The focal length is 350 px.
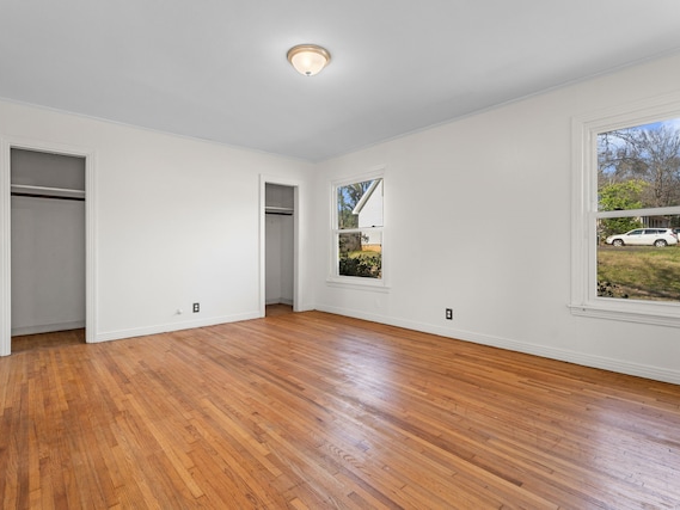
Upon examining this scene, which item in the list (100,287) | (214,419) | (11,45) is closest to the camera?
(214,419)

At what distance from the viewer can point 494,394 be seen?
263cm

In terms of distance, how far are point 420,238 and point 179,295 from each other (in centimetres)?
330

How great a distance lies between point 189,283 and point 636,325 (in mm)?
4894

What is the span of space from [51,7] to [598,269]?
4718 mm

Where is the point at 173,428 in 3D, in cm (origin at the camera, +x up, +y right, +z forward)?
(-105, -101, 207)

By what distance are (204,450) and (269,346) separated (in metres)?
2.01

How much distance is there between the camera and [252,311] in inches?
212

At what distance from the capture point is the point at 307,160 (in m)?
6.09

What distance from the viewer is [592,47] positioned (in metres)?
2.77

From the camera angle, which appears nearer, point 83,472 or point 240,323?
point 83,472

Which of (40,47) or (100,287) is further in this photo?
(100,287)

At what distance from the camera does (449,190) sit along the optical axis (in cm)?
432

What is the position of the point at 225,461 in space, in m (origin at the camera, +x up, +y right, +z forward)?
(-1.05, -0.58, 1.75)

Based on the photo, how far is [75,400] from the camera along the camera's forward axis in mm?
2429

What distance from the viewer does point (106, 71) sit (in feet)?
9.69

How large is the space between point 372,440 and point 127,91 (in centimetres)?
373

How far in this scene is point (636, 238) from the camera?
3186mm

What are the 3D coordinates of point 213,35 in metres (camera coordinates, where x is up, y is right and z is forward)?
(1.59, -0.92, 2.50)

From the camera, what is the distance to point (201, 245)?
16.0 feet

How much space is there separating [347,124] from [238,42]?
6.52 ft

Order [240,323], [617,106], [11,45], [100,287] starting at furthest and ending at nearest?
[240,323] → [100,287] → [617,106] → [11,45]

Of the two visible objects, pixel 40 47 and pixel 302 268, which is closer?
pixel 40 47
